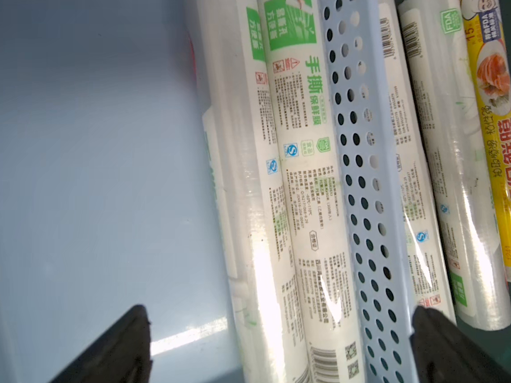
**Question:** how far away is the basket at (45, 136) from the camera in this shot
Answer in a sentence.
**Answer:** It's 18.3 centimeters away.

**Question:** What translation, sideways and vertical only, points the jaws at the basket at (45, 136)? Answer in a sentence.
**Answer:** Slide 14.6 centimeters left and 1.5 centimeters up.

